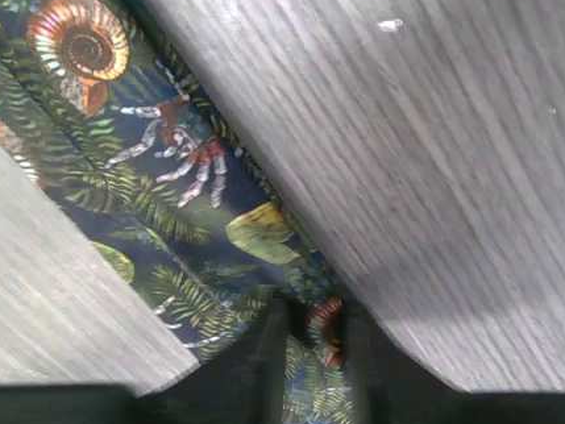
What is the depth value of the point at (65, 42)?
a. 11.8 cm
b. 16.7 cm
a.
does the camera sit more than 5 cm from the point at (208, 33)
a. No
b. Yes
b.
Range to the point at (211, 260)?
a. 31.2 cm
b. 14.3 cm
b.
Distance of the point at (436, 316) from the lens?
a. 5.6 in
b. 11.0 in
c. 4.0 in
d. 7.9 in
a.
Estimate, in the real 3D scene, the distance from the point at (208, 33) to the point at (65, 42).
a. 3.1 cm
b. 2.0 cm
a.
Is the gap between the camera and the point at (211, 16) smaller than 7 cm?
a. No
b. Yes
a.
